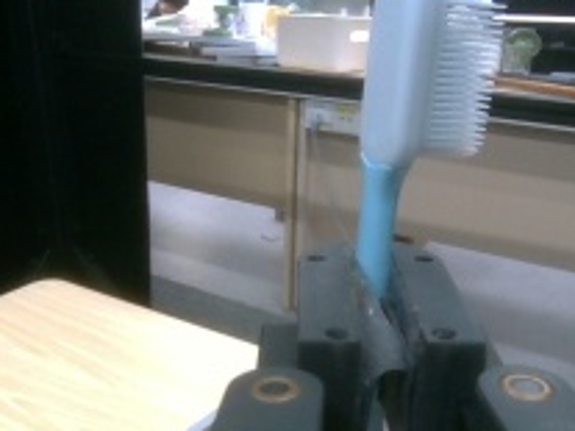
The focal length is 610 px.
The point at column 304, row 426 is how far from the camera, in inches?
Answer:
approximately 2.5 in
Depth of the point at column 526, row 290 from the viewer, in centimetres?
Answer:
approximately 202.5 cm
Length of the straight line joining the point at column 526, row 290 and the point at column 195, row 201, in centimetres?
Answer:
approximately 150.4 cm
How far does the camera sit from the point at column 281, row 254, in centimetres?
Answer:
approximately 226.8 cm
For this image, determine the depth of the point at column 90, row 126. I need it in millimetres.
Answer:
approximately 1464 mm
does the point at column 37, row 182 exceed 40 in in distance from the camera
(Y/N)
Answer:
Y
